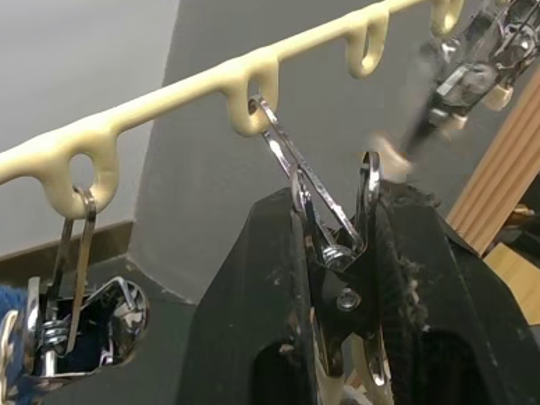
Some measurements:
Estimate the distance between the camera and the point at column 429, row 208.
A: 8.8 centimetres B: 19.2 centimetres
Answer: A: 8.8 centimetres
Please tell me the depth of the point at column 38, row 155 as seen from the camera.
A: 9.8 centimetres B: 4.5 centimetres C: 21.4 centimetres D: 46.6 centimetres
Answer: A: 9.8 centimetres
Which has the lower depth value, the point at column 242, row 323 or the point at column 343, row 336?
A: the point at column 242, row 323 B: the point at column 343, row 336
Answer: A: the point at column 242, row 323
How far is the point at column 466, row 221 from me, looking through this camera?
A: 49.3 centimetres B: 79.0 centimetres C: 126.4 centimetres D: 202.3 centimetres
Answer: A: 49.3 centimetres
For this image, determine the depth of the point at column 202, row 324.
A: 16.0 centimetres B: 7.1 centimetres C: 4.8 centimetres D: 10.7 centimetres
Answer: B: 7.1 centimetres
